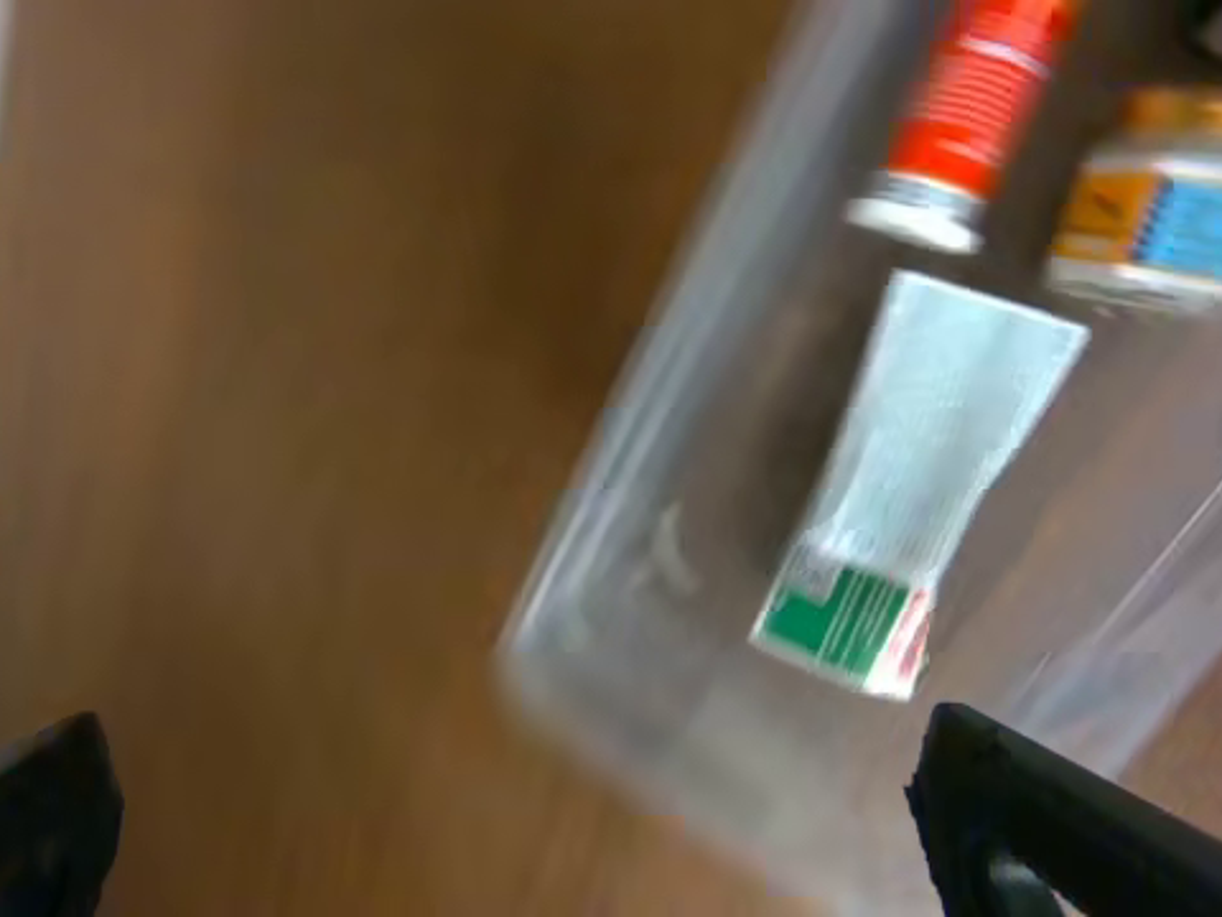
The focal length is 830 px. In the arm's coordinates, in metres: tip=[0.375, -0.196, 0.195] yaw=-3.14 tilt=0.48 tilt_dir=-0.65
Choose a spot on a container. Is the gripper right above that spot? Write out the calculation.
Container: at (655, 574)
Going straight down, the gripper lands at: (754, 462)
Offset right in the picture ≈ -0.033 m
Offset up in the picture ≈ -0.045 m
Picture right, in the arm's axes = (cos(yaw), sin(yaw)) = (cos(-3.14), sin(-3.14)) = (-1.000, -0.002)
Picture up, in the arm's axes = (-sin(yaw), cos(yaw)) = (0.002, -1.000)
Move = offset right × picture right + offset up × picture up = -0.033 × (-1.000, -0.002) + (-0.045) × (0.002, -1.000) = (0.033, 0.045) m
Goal = tip + move = (0.375, -0.196) + (0.033, 0.045) = (0.408, -0.151) m
Length of the move = √(0.033² + 0.045²) = 0.056 m
Lined up (within 0.02 m)? 0.056 ≥ 0.02, so no
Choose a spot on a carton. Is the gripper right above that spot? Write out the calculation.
Carton: at (910, 485)
Going straight down, the gripper lands at: (754, 462)
Offset right in the picture ≈ 0.048 m
Offset up in the picture ≈ 0.002 m
Picture right, in the arm's axes = (cos(yaw), sin(yaw)) = (cos(-3.14), sin(-3.14)) = (-1.000, -0.002)
Picture up, in the arm's axes = (-sin(yaw), cos(yaw)) = (0.002, -1.000)
Move = offset right × picture right + offset up × picture up = 0.048 × (-1.000, -0.002) + 0.002 × (0.002, -1.000) = (-0.048, -0.002) m
Goal = tip + move = (0.375, -0.196) + (-0.048, -0.002) = (0.327, -0.198) m
Length of the move = √((-0.048)² + (-0.002)²) = 0.048 m
Lined up (within 0.02 m)? 0.048 ≥ 0.02, so no
